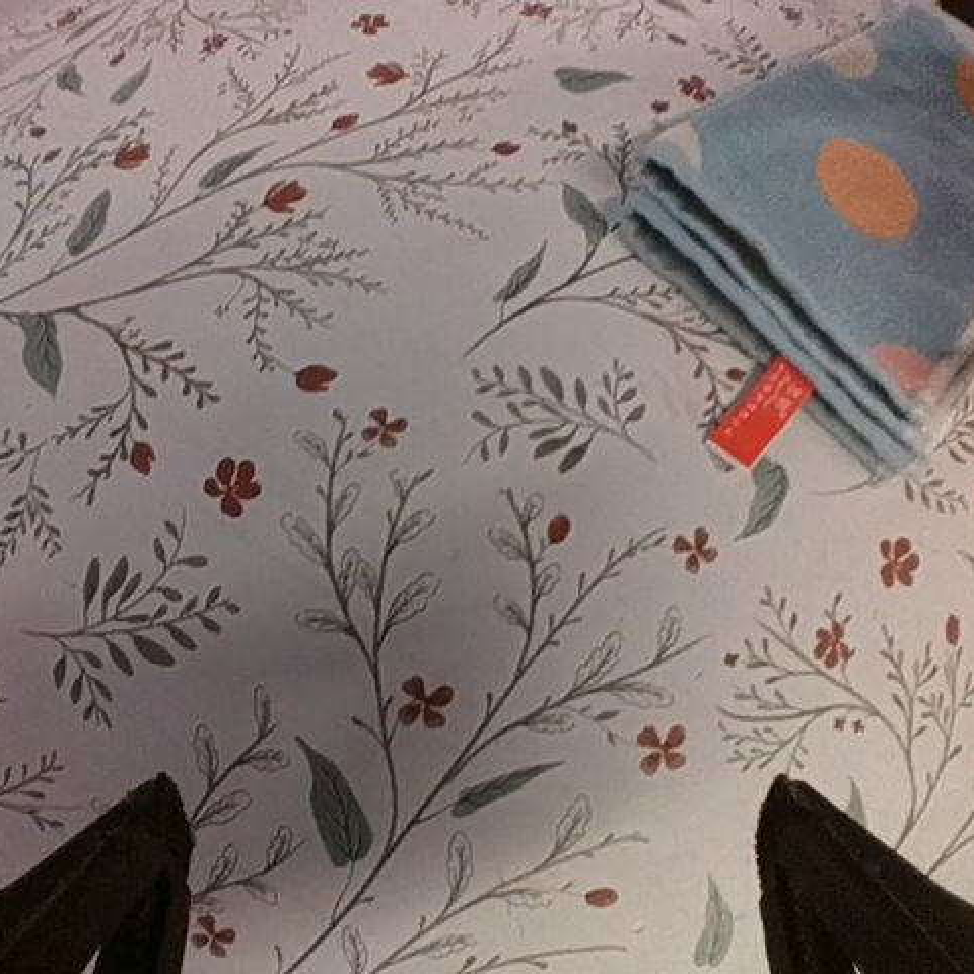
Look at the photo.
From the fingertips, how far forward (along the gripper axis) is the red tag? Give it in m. 0.119 metres
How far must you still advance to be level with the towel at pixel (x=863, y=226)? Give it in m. 0.161 metres
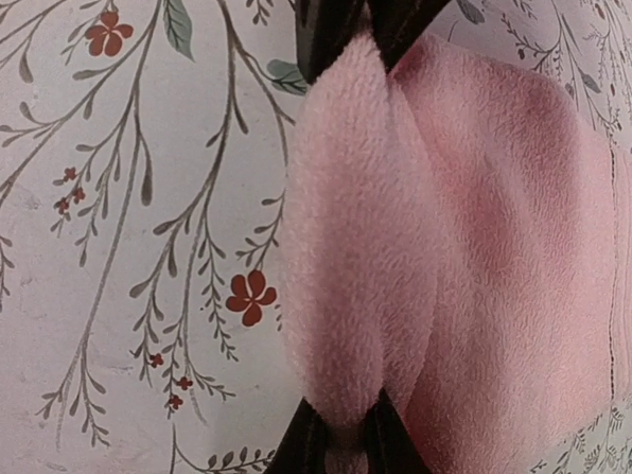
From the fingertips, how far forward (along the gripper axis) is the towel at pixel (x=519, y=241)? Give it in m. 0.041 metres
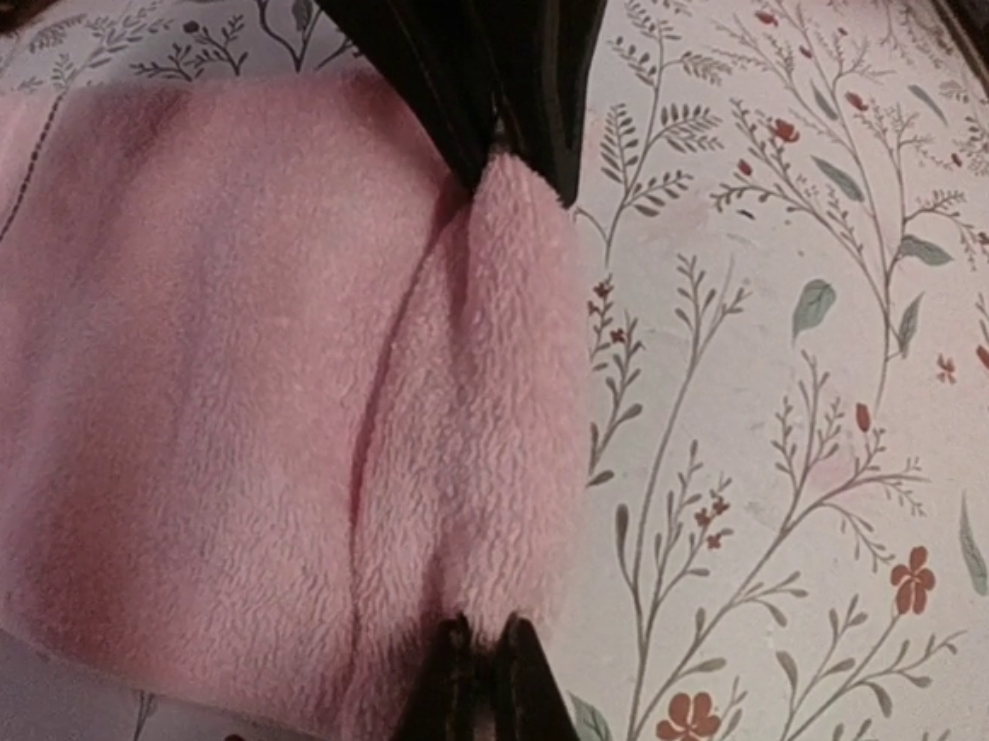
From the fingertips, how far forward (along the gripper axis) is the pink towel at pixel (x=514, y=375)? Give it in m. 0.026 metres
